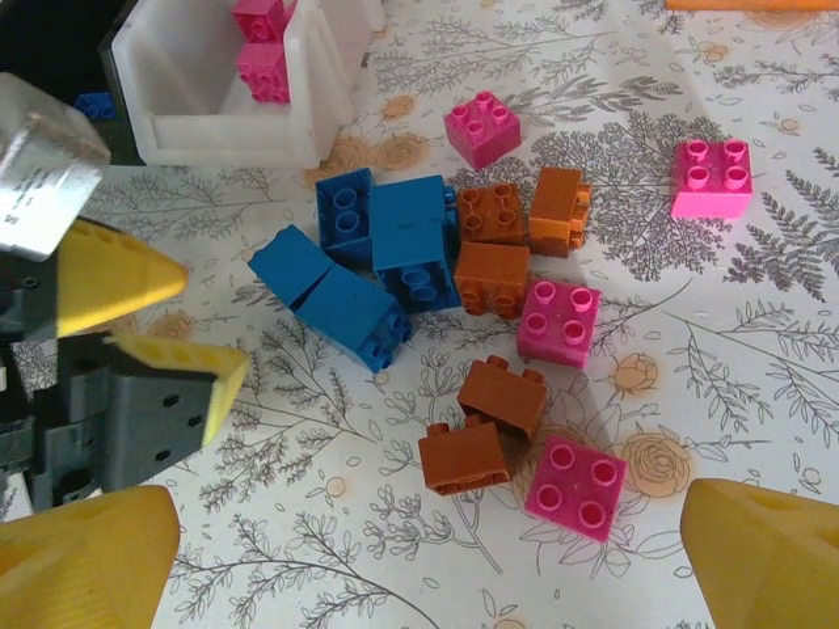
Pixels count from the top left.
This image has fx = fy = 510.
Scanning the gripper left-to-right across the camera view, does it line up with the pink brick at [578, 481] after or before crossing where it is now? after
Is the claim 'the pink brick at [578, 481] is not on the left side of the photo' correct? yes
